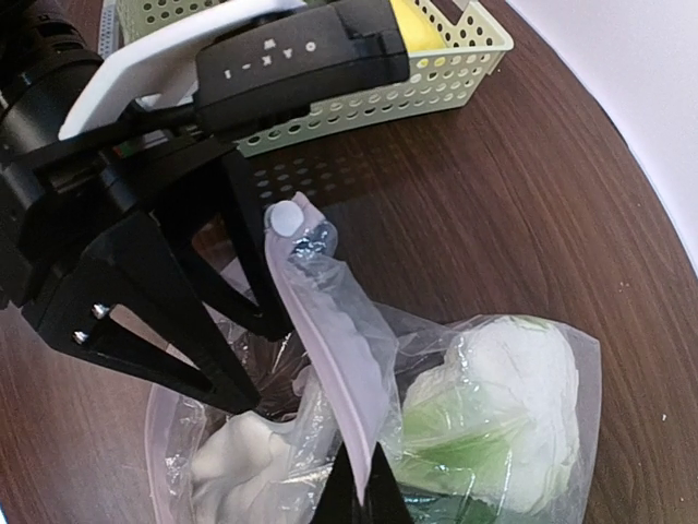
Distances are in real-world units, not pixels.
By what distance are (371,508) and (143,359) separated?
0.090m

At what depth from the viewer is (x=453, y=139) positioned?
29.6 cm

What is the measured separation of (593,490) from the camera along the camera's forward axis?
21.4 centimetres

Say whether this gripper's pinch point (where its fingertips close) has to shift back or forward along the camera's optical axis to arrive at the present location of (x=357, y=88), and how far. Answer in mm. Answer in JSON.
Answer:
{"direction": "back", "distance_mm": 21}

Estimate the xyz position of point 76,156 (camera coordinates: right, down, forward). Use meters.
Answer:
(-0.071, -0.026, 0.073)

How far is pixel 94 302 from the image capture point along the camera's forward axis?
8.3 cm

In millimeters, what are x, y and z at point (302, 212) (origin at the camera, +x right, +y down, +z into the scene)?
(-22, -20, 156)

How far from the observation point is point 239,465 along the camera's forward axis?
0.502 feet

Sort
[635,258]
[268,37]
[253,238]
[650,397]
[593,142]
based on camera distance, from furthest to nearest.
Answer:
[593,142], [635,258], [650,397], [253,238], [268,37]

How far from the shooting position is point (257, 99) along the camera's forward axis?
0.237 ft

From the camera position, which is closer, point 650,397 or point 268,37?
point 268,37

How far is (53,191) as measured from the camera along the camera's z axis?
66 mm

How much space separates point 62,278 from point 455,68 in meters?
0.267

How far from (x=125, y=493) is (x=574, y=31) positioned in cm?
66.5

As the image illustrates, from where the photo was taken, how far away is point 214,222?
0.240 meters

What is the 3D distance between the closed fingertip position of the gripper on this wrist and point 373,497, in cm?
2.8

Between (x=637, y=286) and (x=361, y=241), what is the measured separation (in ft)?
0.880

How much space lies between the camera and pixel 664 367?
258 millimetres

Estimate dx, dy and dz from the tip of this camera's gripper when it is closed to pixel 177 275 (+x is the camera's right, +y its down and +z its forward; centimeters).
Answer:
(-5.0, -5.0, 0.1)

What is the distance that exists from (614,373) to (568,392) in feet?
0.437

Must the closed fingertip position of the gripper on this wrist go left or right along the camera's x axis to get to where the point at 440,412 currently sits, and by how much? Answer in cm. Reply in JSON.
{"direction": "right", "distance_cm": 3.6}

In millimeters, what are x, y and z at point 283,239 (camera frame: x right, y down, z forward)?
(-29, -8, 146)

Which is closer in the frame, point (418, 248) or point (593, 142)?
point (418, 248)

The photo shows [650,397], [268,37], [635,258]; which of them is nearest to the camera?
[268,37]

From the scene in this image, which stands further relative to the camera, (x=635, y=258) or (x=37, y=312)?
(x=635, y=258)

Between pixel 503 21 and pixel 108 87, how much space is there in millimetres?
485

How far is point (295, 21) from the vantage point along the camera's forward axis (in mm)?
65
